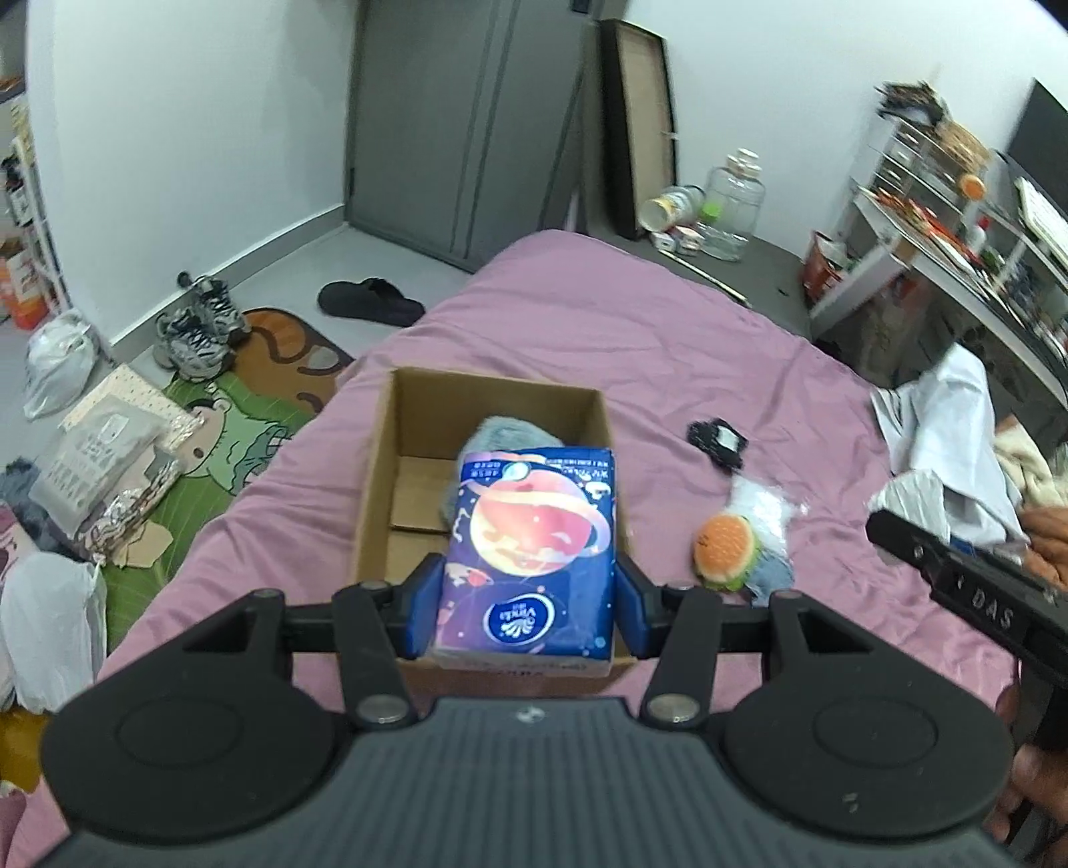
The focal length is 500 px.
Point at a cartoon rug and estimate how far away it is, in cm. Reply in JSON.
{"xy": [284, 374], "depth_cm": 103.2}
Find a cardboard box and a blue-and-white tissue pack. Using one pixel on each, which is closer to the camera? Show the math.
Cardboard box: pixel (428, 414), depth ~ 36.8 cm
Blue-and-white tissue pack: pixel (532, 547), depth ~ 13.7 cm
Depths: 13.7 < 36.8
Answer: blue-and-white tissue pack
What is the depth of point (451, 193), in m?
1.313
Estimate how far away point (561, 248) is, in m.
0.670
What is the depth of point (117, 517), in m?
0.671
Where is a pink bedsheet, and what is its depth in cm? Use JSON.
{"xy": [569, 308], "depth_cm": 57.5}
